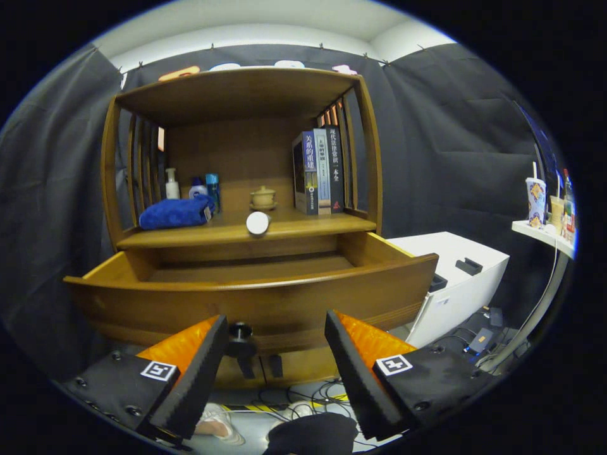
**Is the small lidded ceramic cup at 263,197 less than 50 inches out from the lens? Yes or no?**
Yes.

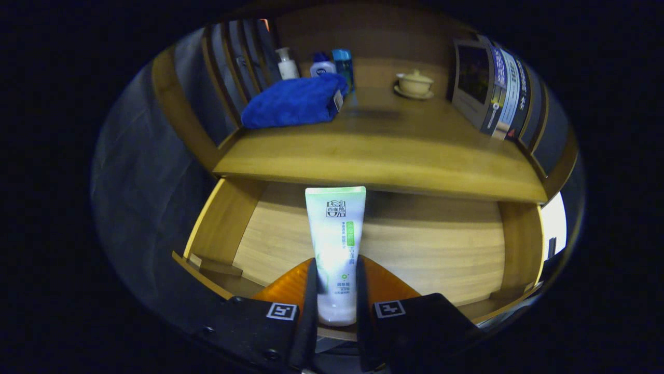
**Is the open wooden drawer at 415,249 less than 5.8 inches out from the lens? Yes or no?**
No.

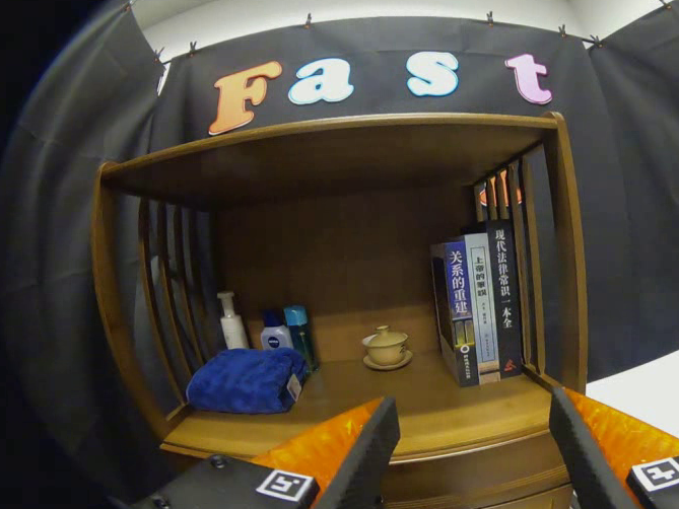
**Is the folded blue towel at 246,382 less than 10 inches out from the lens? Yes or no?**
No.

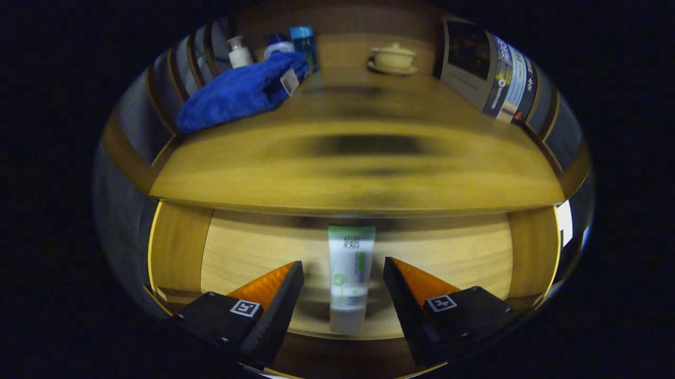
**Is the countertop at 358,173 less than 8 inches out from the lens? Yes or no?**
Yes.

